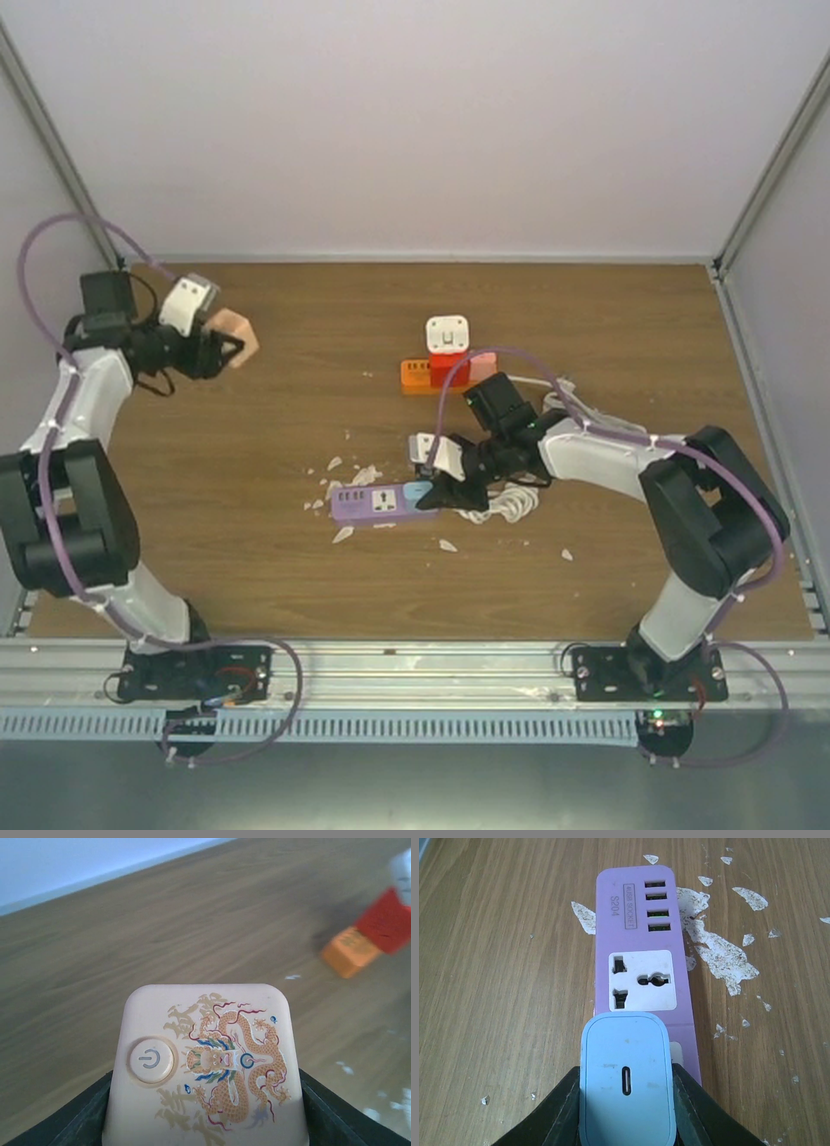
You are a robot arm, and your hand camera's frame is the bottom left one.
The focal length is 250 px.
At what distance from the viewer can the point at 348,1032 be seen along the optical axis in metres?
0.296

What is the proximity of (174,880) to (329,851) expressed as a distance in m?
0.298

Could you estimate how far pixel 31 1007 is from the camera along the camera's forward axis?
264 millimetres

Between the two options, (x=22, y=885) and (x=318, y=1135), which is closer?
(x=318, y=1135)

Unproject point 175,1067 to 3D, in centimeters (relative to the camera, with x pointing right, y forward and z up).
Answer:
(-0.9, 7.2, -2.1)

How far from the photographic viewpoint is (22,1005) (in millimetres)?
264

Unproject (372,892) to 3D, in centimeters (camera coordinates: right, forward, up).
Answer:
(28.1, 41.7, 17.0)

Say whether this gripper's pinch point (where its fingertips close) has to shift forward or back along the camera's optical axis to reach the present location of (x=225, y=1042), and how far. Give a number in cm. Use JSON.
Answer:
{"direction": "back", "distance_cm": 2.0}

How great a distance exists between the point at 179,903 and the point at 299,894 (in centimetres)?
18.8

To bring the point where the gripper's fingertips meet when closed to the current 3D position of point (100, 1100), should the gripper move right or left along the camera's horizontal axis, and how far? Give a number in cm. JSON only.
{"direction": "left", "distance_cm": 3.0}

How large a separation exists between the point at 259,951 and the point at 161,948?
0.420ft

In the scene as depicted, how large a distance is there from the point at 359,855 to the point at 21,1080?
612 mm

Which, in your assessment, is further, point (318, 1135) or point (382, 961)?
point (382, 961)

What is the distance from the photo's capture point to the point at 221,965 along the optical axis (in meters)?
0.316

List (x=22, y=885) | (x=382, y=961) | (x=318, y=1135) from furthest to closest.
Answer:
(x=382, y=961) → (x=22, y=885) → (x=318, y=1135)

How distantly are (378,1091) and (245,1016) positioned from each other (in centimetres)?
27.6

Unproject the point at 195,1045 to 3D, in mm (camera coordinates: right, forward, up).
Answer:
(-3, 75, -15)

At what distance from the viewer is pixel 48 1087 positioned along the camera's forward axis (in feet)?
0.765

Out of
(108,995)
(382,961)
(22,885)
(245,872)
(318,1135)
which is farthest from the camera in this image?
(245,872)

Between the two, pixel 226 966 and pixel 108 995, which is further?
pixel 226 966

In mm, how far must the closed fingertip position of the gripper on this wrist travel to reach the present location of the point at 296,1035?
218

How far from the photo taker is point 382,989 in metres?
0.330

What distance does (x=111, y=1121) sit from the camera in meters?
0.068

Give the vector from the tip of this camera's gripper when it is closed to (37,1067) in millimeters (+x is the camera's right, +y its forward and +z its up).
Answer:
(-161, 144, -36)

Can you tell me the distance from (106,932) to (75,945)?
4.0 cm

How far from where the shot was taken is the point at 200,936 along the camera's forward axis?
33.2cm

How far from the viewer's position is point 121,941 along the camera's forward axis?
314 mm
